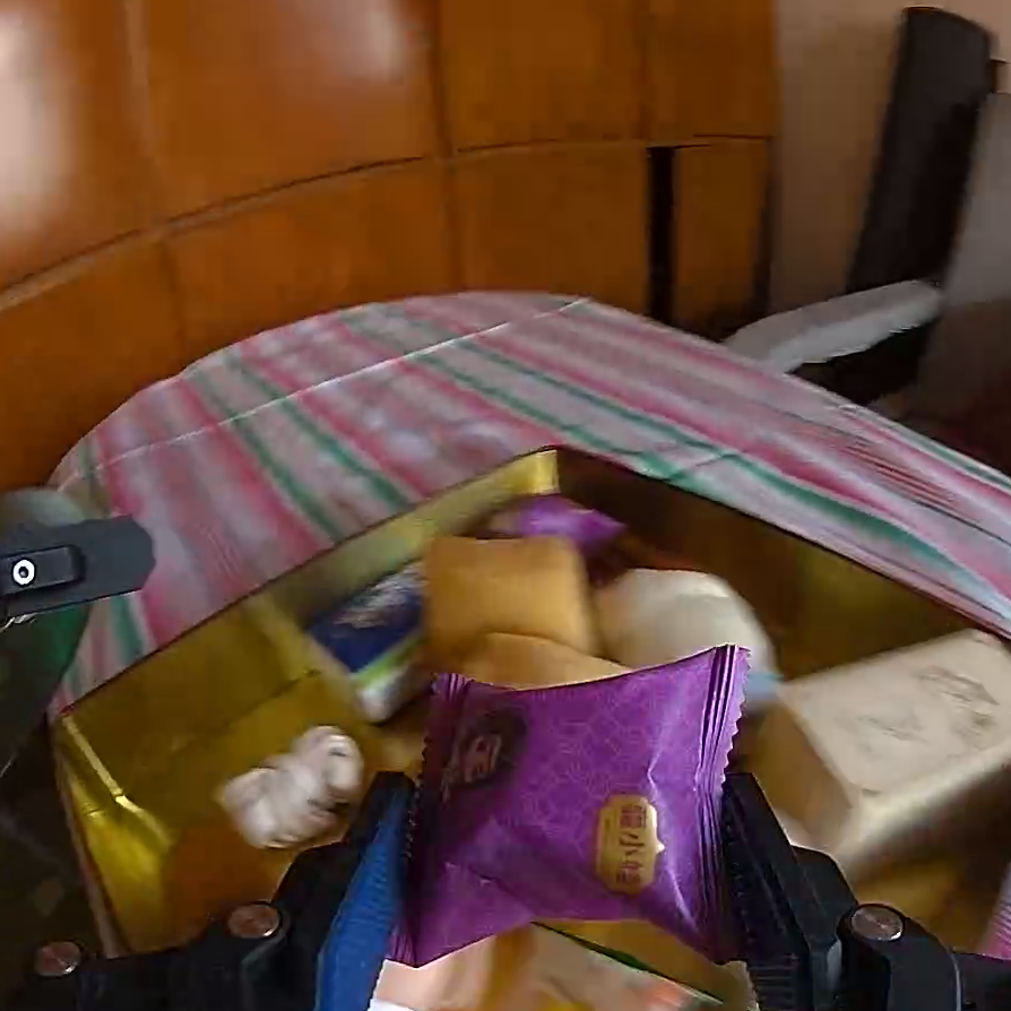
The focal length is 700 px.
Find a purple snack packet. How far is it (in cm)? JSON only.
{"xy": [579, 810], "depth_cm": 9.4}
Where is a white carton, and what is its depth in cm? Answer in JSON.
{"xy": [907, 742], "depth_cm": 18.4}
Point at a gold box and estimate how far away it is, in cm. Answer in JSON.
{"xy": [138, 719], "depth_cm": 23.6}
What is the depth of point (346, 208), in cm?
73.3
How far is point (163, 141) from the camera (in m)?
0.538
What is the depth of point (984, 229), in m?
0.723
